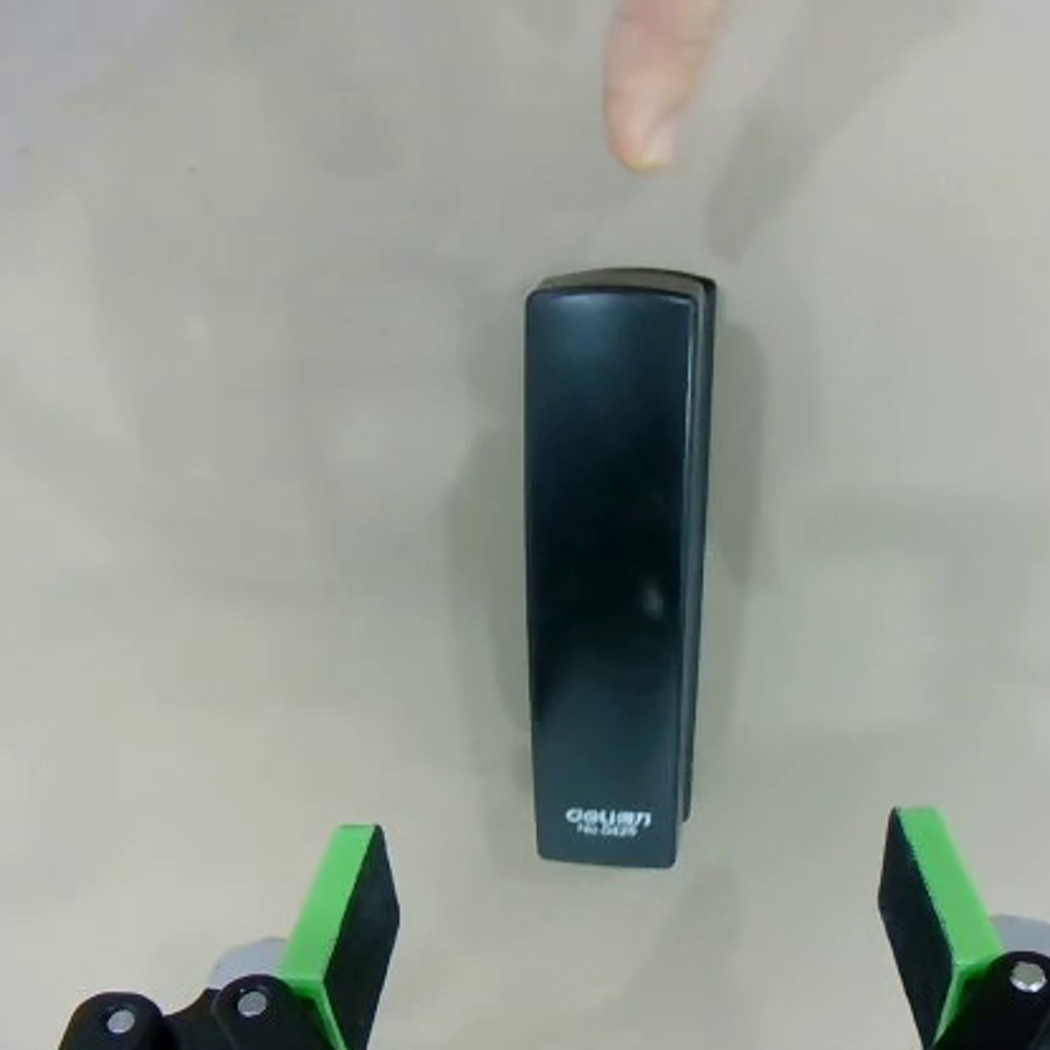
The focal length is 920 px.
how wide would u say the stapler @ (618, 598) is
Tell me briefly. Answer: 1.2in, roughly.
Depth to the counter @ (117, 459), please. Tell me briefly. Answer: About 8.1in.
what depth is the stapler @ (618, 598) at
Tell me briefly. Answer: Maybe 6.1in.
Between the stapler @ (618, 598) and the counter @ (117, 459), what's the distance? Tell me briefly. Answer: Around 5.6in, point to point.
